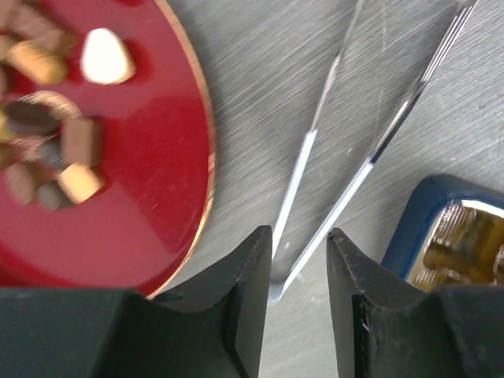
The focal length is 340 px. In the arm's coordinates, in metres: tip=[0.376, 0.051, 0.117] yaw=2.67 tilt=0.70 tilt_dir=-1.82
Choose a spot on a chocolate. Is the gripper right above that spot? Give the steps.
Chocolate: pixel (33, 121)
Where the gripper would land: (324, 190)
Offset right in the image ~ -0.216 m
Offset up in the image ~ 0.050 m
Image right, in the arm's axes = (cos(yaw), sin(yaw)) = (cos(2.67), sin(2.67)) = (-0.891, 0.454)
Image up, in the arm's axes = (-sin(yaw), cos(yaw)) = (-0.454, -0.891)
Move = offset right * image right + offset up * image up = -0.216 * (-0.891, 0.454) + 0.050 * (-0.454, -0.891) = (0.170, -0.143) m
New position = tip + move = (0.376, 0.051) + (0.170, -0.143) = (0.546, -0.092) m
Distance to move = sqrt(0.170**2 + (-0.143)**2) = 0.222 m
Lined up (within 0.02 m)? 0.222 >= 0.02, so no
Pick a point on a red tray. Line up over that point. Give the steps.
Red tray: pixel (116, 242)
Where the gripper would land: (324, 190)
Offset right in the image ~ -0.174 m
Offset up in the image ~ -0.050 m
Image right, in the arm's axes = (cos(yaw), sin(yaw)) = (cos(2.67), sin(2.67)) = (-0.891, 0.454)
Image up, in the arm's axes = (-sin(yaw), cos(yaw)) = (-0.454, -0.891)
Move = offset right * image right + offset up * image up = -0.174 * (-0.891, 0.454) + (-0.050) * (-0.454, -0.891) = (0.178, -0.034) m
New position = tip + move = (0.376, 0.051) + (0.178, -0.034) = (0.554, 0.017) m
Distance to move = sqrt(0.178**2 + (-0.034)**2) = 0.181 m
Lined up to begin with (within 0.02 m)? 0.181 >= 0.02, so no
